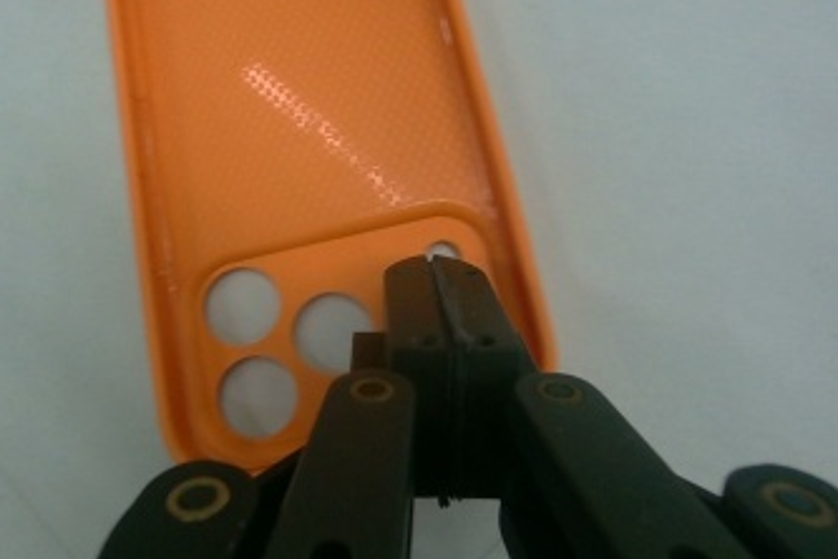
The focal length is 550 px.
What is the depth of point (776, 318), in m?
0.109
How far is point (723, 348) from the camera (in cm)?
10.9
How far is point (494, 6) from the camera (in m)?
0.123
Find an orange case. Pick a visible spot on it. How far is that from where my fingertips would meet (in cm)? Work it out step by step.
Where the fingertips would meet: pixel (422, 308), depth ≈ 11.2 cm
Orange case: pixel (315, 144), depth ≈ 12.0 cm
Forward = object depth − fingertip depth = 12.0 − 11.2 = 0.8 cm
Right of the fingertips ≈ -2.3 cm
Down from the fingertips ≈ -3.5 cm
Distance = √(forward² + right² + down²) = √(0.8² + (-2.3)² + (-3.5)²) = 4.3 cm
